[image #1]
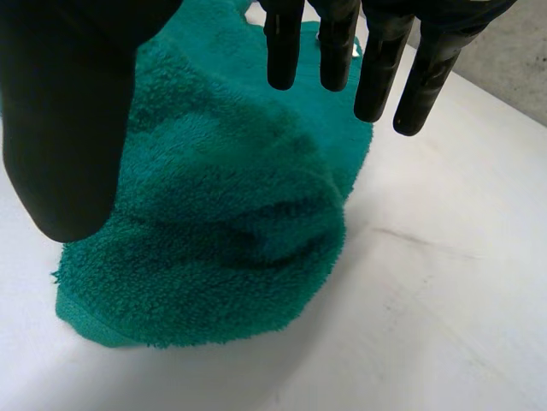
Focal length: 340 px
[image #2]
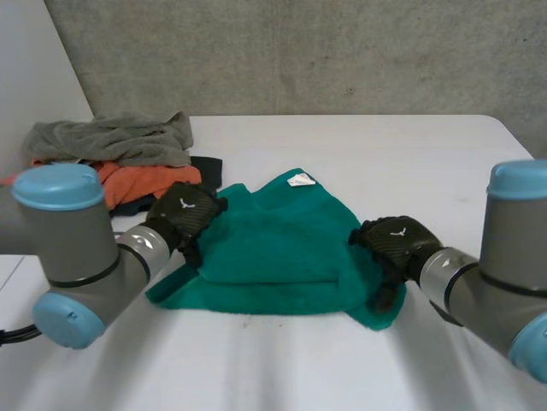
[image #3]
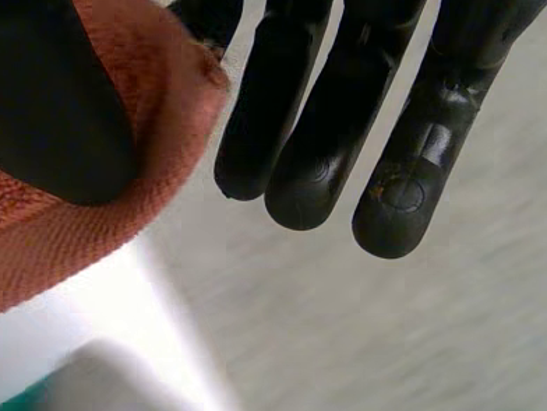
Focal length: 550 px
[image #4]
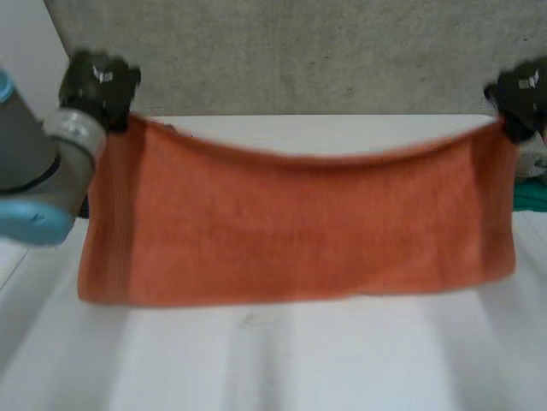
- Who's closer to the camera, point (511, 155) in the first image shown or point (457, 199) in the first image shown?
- point (457, 199) in the first image shown
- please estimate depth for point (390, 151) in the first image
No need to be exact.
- about 302mm
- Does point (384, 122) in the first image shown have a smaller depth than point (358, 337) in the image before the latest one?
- yes
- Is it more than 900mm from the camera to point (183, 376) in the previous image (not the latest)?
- no
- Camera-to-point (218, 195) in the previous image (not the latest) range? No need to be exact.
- about 598mm
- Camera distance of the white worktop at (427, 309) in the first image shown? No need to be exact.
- about 188mm
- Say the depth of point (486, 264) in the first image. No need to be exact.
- about 233mm
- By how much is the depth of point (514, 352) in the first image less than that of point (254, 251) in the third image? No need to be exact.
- 411mm
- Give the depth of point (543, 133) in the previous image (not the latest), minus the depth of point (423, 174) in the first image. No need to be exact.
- 252mm
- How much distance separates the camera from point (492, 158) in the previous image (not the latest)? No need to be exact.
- about 552mm
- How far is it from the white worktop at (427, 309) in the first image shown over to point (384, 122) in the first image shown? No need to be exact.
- about 210mm
